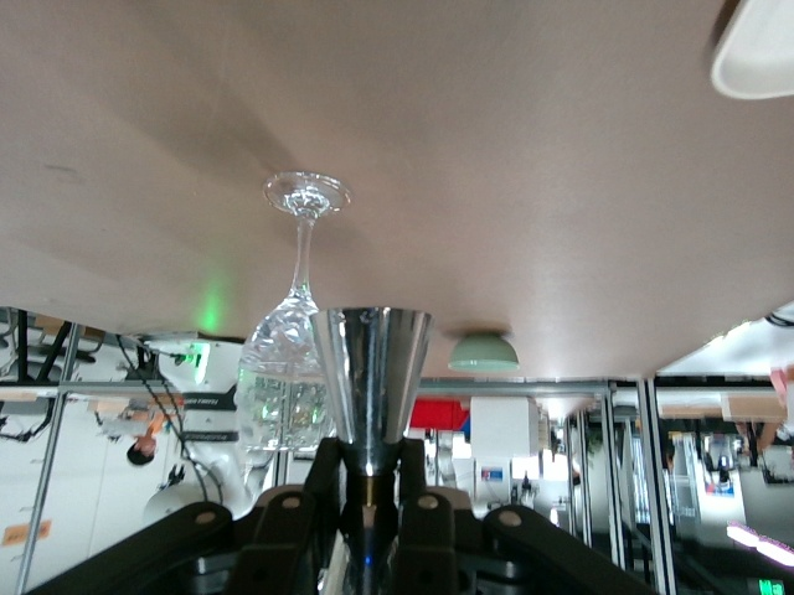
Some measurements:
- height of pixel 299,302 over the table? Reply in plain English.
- Relative to the table, the height of pixel 299,302 is 9.1 cm.
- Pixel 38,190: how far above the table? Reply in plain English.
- Pixel 38,190 is 0.0 cm above the table.
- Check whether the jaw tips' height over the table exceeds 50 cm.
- no
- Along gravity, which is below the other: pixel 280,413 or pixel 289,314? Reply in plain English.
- Of pixel 280,413 and pixel 289,314, pixel 289,314 is lower.
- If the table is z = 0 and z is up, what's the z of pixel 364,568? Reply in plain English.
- Pixel 364,568 is 22.0 cm above the table.
